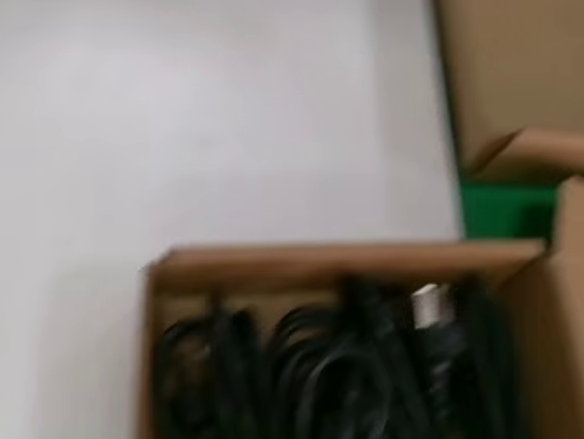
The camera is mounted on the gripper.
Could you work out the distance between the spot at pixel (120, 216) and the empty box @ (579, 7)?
They're about 33.2 cm apart.

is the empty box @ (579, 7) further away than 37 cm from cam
yes

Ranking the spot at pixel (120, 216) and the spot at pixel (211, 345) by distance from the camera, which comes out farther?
I think the spot at pixel (120, 216).

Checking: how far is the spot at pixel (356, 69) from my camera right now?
It's 41.1 cm away.

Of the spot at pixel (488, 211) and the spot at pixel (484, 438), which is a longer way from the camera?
The spot at pixel (488, 211), by depth.

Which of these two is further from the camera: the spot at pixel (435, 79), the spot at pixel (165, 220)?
Farther: the spot at pixel (435, 79)

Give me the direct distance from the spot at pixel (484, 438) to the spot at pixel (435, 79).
Approximately 21.1 cm.

